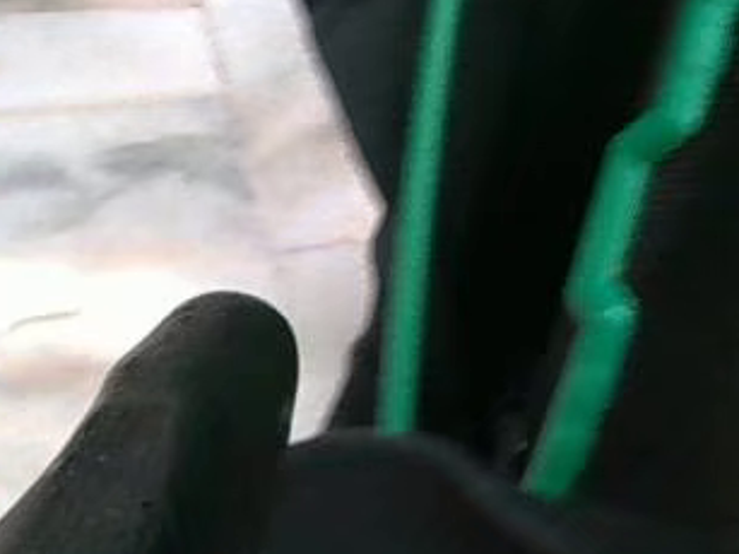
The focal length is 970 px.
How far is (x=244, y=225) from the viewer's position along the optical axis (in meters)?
0.882

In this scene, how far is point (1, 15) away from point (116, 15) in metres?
0.108

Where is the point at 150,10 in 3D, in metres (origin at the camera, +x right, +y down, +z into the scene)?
(-0.210, -0.257, 0.976)

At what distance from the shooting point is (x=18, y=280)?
0.859m

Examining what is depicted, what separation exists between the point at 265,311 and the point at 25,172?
2.830 ft

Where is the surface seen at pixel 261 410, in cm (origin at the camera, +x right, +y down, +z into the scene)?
(-0.9, 1.2, 8.4)

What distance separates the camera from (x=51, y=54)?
95.6 centimetres

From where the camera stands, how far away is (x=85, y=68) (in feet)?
3.112

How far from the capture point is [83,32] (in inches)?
38.05

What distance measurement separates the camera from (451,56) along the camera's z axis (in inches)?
7.09

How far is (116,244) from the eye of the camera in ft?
2.864

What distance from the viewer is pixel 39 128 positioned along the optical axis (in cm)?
92.3

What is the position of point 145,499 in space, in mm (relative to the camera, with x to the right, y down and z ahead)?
(-15, 15, 65)

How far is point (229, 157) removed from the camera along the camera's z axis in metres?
0.910
